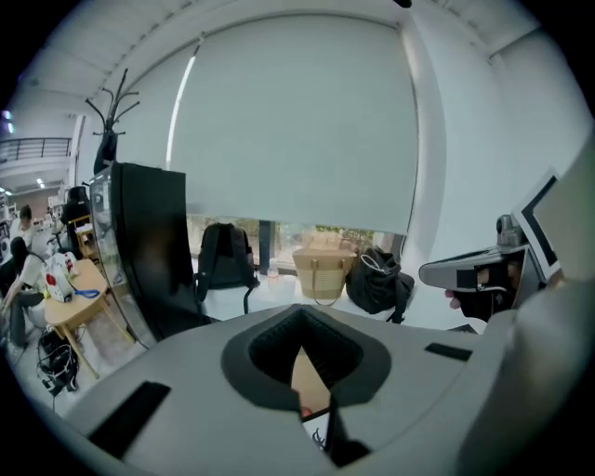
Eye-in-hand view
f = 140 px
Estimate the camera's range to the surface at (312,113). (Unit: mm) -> 638
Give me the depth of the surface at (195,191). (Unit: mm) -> 799
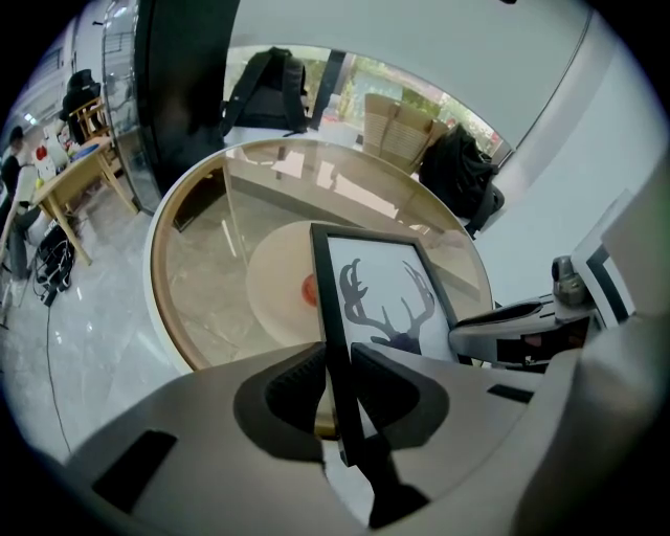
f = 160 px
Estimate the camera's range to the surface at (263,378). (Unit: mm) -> 54
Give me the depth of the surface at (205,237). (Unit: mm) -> 586
